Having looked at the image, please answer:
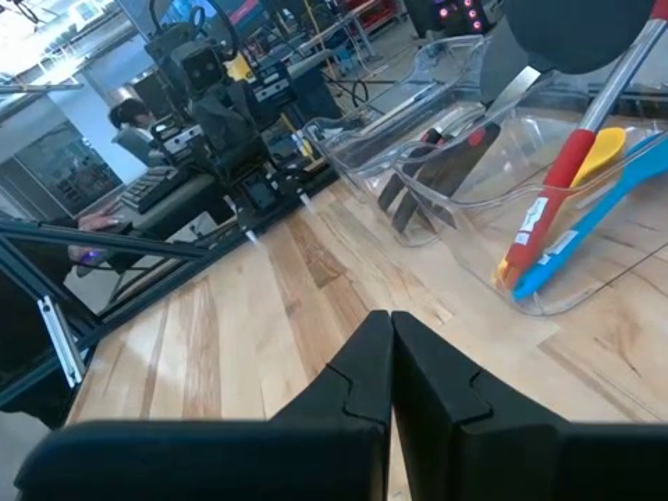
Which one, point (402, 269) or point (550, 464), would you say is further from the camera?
point (402, 269)

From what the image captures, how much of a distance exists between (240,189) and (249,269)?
162 mm

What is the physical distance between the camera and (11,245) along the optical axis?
684 mm

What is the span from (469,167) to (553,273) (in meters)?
0.15

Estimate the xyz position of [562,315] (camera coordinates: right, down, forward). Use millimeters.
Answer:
(155, 44, 299)

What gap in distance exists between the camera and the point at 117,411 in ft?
1.72

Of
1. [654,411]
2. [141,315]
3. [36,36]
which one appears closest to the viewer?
[654,411]

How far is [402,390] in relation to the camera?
8.6 cm

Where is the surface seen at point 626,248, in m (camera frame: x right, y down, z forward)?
(0.209, -0.002, 0.313)

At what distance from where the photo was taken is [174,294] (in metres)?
0.74

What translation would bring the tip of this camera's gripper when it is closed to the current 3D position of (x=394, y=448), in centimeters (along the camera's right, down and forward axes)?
(2.5, 10.8, 17.8)

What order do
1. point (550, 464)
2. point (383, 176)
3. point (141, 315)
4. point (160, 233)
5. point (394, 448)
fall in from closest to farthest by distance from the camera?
point (550, 464), point (394, 448), point (383, 176), point (141, 315), point (160, 233)

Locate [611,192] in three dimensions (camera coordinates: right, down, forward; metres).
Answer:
(0.216, -0.045, 0.343)

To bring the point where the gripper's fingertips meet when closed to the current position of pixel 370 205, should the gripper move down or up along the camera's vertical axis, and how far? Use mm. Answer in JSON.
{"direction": "up", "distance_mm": 79}

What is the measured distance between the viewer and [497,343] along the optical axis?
31.0cm

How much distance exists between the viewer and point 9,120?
4.42 meters

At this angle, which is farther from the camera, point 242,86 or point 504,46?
point 242,86

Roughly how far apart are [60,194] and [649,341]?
542.7 cm

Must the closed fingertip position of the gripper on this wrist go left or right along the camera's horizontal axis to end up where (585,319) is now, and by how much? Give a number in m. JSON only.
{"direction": "right", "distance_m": 0.149}

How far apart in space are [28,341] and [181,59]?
0.57m

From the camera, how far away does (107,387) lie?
59.1 centimetres

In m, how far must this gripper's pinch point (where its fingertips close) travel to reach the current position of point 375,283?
0.35

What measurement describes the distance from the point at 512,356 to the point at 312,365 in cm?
17.7

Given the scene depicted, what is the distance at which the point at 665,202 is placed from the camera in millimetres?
327

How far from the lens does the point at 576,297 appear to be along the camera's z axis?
305 mm

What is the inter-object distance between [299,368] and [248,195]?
0.41m
